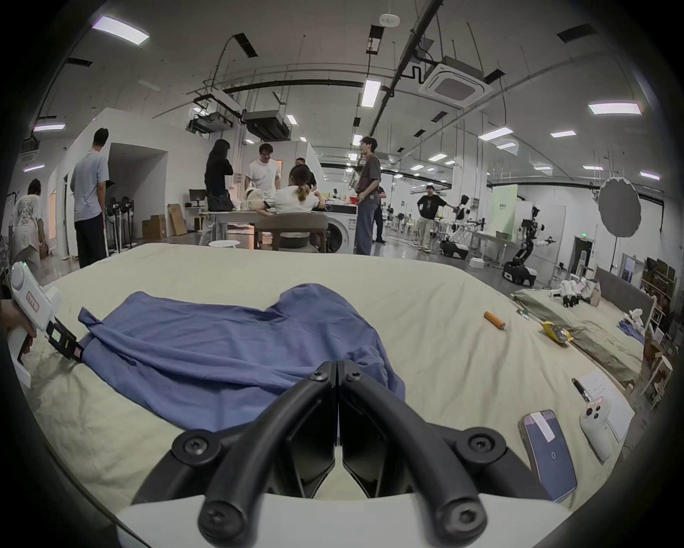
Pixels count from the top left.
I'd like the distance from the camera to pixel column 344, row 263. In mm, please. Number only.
873
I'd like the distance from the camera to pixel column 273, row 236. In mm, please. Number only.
1369
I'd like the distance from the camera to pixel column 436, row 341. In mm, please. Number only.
373
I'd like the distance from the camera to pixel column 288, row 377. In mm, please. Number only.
250
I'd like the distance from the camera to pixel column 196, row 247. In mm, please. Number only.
953
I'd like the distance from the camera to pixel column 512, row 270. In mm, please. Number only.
2934
